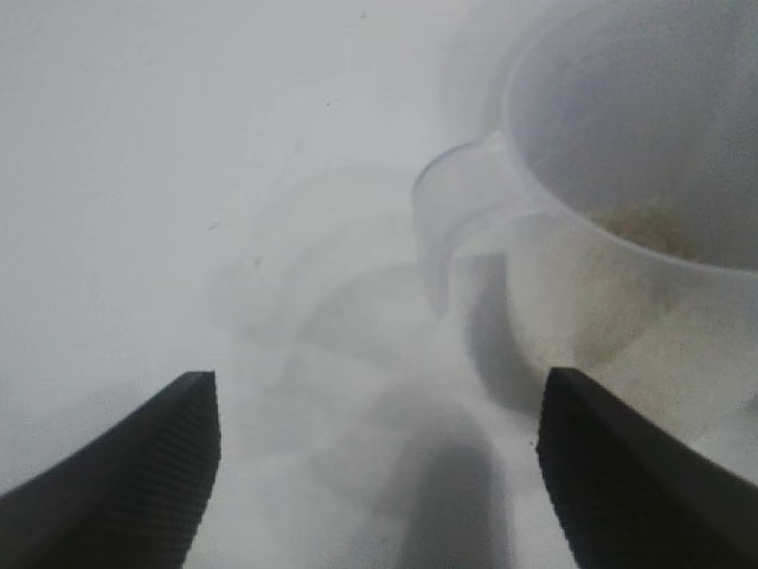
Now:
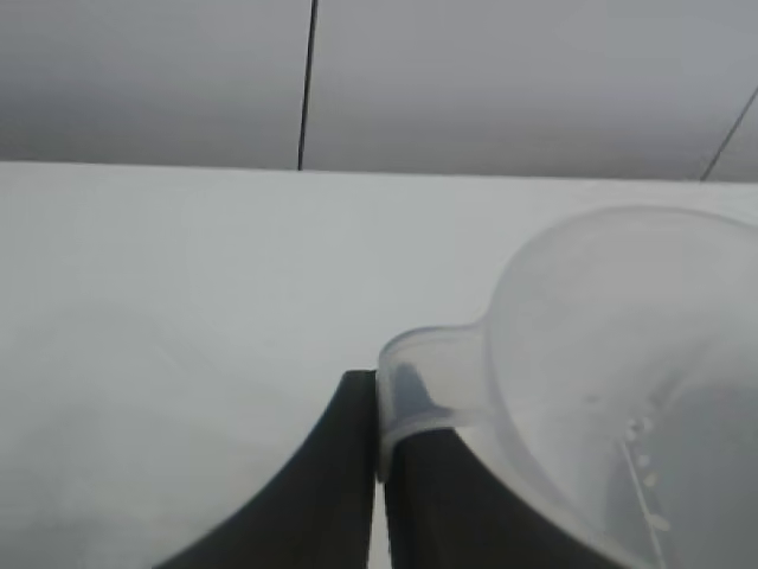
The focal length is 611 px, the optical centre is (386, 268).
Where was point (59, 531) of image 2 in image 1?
out of view
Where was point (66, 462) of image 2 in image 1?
out of view
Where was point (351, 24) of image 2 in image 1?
out of view
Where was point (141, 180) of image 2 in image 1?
out of view
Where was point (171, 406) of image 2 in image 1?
[4, 176]
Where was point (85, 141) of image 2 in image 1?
out of view
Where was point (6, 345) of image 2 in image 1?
out of view
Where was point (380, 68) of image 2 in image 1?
out of view
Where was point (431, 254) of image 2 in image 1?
out of view
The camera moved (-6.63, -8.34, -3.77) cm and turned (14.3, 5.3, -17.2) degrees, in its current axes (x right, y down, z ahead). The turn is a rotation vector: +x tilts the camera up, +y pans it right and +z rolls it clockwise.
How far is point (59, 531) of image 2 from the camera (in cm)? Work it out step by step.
Same point in image 1: out of view, so can't triangulate
Estimated depth ≈ 22.2 cm
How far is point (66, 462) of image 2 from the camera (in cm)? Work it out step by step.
Same point in image 1: out of view, so can't triangulate
Estimated depth ≈ 24.2 cm
